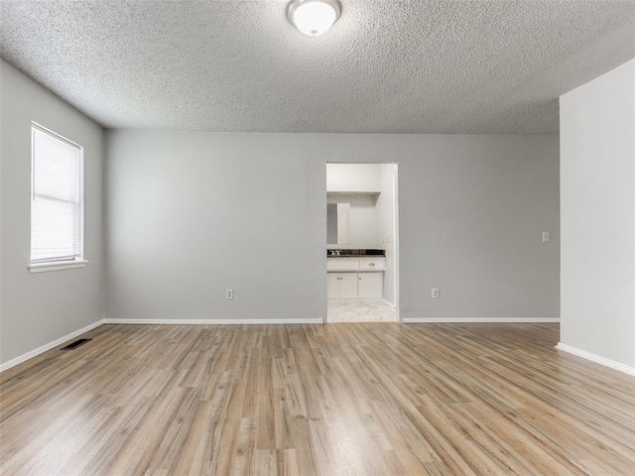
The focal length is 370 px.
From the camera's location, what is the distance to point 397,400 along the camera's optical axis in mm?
2330

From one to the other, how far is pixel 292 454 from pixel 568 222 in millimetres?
3280

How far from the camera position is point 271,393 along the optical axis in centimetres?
244

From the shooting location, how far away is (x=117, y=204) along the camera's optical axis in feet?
15.4

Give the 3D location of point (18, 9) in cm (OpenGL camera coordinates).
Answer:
(-183, 140, -225)

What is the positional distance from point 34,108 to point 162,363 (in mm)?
2553

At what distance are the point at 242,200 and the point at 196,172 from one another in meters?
0.70

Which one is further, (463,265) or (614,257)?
(463,265)

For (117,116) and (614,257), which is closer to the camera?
(614,257)

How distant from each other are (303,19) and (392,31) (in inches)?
25.2

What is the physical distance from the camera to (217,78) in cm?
319

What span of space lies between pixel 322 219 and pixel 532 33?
294 centimetres

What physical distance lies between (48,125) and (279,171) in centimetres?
246

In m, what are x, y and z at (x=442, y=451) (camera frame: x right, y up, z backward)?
(0.59, -1.01, -1.73)

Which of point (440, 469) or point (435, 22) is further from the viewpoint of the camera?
point (435, 22)

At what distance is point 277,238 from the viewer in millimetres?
4789

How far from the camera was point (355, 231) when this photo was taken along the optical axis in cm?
724

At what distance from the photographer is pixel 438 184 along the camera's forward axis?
4.91 m

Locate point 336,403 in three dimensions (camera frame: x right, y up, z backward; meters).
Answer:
(0.12, -1.03, -2.28)

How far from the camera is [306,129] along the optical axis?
4680 millimetres

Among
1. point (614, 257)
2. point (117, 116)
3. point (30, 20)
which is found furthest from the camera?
point (117, 116)

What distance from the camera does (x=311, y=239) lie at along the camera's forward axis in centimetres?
480

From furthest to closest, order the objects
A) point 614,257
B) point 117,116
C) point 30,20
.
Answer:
point 117,116 > point 614,257 > point 30,20
